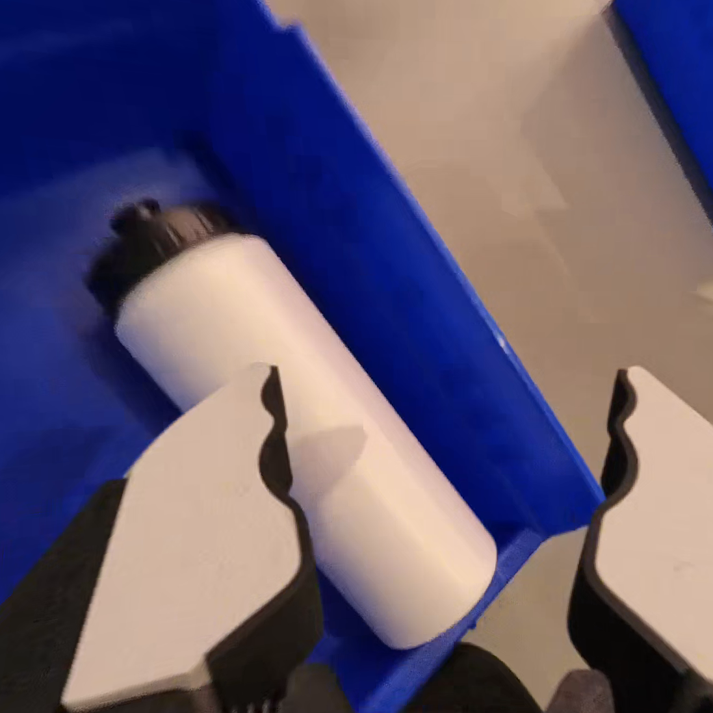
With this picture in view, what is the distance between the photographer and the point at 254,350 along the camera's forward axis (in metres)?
0.216

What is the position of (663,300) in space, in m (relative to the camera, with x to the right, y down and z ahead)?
(0.262, -0.048, 0.409)

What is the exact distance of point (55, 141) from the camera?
0.254m

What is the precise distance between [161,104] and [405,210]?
0.128 metres

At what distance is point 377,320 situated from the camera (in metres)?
0.271

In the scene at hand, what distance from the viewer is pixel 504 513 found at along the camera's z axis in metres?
0.273

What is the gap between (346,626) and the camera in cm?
26.8

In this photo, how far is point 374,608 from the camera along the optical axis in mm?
225

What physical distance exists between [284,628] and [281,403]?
0.057m

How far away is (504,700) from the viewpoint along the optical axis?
0.893 feet

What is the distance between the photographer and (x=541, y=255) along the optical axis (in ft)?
1.221

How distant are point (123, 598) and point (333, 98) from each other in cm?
20.0

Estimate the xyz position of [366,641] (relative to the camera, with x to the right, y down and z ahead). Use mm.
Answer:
(7, 147, 261)

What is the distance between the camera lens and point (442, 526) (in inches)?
8.72

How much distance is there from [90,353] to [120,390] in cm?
2.0

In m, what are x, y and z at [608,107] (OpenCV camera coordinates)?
(0.219, -0.213, 0.433)
